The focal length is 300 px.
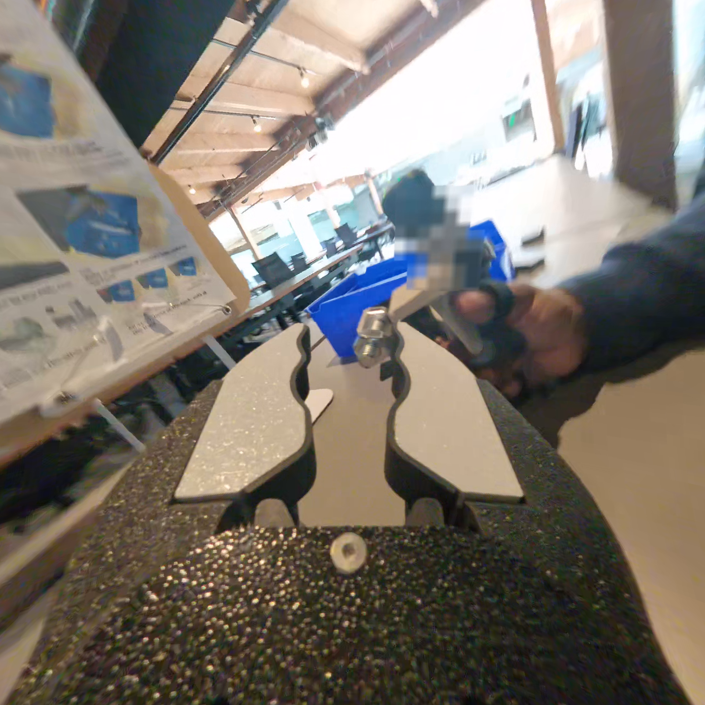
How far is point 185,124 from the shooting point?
387.6 centimetres

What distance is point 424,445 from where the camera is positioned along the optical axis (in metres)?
0.072

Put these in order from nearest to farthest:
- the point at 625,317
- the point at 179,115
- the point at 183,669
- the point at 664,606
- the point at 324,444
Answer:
1. the point at 183,669
2. the point at 664,606
3. the point at 625,317
4. the point at 324,444
5. the point at 179,115

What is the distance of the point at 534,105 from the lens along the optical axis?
457.2 centimetres

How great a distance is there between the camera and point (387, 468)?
2.98 inches

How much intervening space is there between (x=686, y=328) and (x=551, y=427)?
132 millimetres

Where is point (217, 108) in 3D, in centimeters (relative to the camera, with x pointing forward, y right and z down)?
(443.4, -202.3, -365.8)

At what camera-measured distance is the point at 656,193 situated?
49.82 inches

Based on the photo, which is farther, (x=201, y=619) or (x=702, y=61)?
(x=702, y=61)

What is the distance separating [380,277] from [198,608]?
0.613 m

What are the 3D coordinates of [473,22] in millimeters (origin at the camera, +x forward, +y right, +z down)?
(4413, 1800, -4923)

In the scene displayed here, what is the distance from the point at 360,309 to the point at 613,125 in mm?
1617

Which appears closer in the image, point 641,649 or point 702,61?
point 641,649

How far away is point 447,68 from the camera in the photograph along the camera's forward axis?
4802mm

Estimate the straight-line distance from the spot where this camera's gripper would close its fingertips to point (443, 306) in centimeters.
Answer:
6.1

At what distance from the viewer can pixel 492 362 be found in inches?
8.67

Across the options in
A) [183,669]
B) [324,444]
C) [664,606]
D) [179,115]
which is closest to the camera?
[183,669]

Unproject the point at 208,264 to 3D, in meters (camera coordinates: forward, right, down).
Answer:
(0.415, -0.203, -0.123)

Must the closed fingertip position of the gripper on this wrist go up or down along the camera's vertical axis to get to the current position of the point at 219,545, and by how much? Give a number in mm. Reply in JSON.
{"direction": "down", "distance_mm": 44}

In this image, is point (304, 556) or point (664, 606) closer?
point (304, 556)

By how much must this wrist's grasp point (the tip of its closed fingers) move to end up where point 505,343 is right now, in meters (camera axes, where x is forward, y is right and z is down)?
(0.062, 0.107, 0.005)

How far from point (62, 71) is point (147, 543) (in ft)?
1.745

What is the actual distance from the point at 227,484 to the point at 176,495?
0.033 feet

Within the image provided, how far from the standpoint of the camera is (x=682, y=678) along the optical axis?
0.342 ft

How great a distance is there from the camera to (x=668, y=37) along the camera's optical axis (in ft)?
3.491

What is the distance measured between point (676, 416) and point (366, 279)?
0.517m

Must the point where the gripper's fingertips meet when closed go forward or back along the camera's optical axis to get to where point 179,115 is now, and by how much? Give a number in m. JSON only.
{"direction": "forward", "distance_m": 3.917}
